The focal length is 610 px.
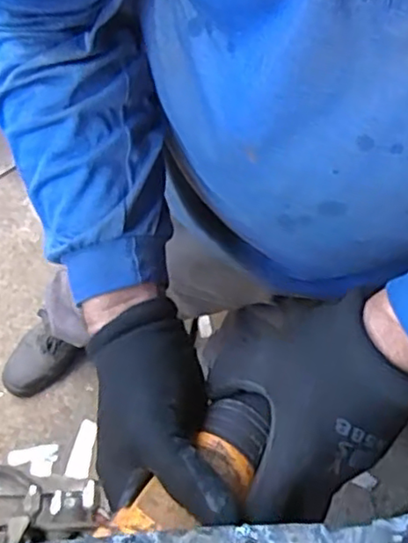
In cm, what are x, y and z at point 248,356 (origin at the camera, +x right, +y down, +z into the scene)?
(2.8, 5.4, 40.2)

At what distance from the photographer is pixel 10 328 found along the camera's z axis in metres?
1.391

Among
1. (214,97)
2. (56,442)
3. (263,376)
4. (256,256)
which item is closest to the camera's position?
(214,97)

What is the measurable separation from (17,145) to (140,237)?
0.106 meters

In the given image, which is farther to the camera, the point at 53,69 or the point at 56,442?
the point at 56,442

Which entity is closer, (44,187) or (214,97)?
(214,97)

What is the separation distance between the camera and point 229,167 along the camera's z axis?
37.3 centimetres

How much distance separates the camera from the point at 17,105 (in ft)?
1.307

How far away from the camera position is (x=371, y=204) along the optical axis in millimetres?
356

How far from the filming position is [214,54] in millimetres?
341

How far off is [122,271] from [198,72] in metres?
0.138

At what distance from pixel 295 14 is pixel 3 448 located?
1.212 m

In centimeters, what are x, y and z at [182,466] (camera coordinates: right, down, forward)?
(-1.3, 10.9, 35.3)

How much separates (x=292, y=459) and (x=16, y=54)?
0.997 ft

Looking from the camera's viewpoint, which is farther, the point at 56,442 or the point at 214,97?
the point at 56,442

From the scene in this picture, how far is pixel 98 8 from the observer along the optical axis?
376 mm

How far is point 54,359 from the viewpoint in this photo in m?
1.276

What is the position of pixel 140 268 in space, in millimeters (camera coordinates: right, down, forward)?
(-43, -3, 408)

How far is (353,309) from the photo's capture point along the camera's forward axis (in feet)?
1.225

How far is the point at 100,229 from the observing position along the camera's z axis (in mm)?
395

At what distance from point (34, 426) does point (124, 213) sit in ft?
3.361

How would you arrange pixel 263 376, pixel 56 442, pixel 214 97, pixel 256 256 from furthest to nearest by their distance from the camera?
pixel 56 442, pixel 256 256, pixel 263 376, pixel 214 97

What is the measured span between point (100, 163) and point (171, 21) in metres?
0.102
